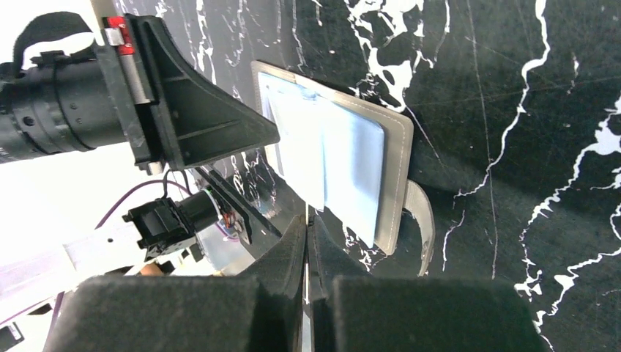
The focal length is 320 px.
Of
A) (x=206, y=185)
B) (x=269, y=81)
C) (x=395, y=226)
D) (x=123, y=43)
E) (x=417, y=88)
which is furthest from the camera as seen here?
(x=206, y=185)

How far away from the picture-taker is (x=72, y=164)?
2.176ft

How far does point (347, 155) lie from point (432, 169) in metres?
0.064

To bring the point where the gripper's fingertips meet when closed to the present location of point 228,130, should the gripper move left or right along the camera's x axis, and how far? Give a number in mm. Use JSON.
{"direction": "left", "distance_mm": 60}

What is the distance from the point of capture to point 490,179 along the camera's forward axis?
149 mm

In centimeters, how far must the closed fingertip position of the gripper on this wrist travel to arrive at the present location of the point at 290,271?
6.9

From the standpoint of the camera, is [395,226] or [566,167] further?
[395,226]

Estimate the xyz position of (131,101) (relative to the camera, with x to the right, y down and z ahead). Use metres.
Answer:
(-0.109, -0.047, 0.191)

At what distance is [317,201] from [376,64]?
5.36 inches

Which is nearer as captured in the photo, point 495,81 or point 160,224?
point 495,81

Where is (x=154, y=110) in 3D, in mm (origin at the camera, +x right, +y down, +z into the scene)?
(-102, -45, 206)

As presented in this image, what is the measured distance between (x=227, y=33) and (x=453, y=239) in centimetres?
24.5

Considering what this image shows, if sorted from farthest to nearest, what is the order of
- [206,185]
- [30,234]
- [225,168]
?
[30,234], [206,185], [225,168]

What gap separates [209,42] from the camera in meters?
0.311

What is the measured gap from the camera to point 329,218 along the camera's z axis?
0.942ft

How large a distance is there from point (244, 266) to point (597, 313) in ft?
1.961

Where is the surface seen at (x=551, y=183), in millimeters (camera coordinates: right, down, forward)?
(98, 2, 128)

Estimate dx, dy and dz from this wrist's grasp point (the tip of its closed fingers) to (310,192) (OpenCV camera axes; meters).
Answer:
(0.001, -0.008, 0.127)

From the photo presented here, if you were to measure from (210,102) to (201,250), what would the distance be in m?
0.963

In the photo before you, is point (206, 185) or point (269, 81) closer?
point (269, 81)

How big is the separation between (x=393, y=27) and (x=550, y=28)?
0.065 metres

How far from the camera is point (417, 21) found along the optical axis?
14.1 centimetres

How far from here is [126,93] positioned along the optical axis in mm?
188

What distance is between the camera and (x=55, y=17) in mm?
186

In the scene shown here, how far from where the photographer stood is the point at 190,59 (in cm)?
36.9

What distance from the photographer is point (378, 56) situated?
0.166 meters

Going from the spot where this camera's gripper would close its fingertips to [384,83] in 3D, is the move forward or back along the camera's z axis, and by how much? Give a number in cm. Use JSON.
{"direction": "forward", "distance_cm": 2.2}
